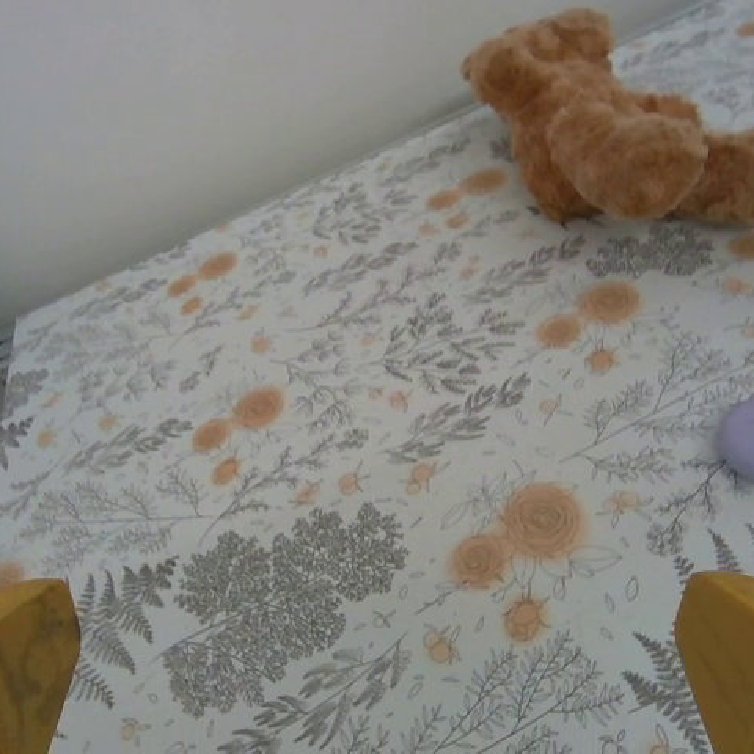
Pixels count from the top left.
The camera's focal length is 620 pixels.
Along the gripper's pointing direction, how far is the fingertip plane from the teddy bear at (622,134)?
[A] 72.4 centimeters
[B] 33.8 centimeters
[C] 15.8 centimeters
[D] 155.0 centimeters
B
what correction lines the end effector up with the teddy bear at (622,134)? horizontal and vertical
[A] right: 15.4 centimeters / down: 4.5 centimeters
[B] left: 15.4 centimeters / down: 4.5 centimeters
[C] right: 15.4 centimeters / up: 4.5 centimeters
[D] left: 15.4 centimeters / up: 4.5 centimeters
C
